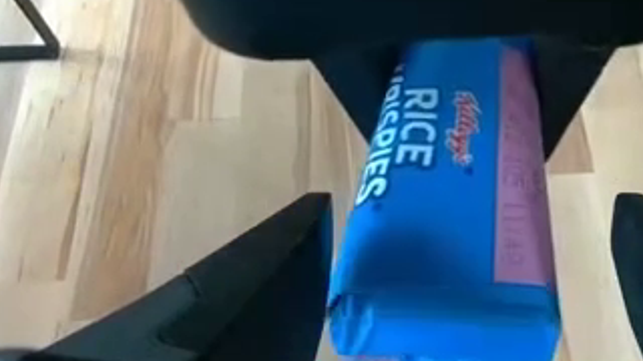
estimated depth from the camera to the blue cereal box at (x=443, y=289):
0.11 m
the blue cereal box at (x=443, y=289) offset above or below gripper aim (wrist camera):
down 0.01 m
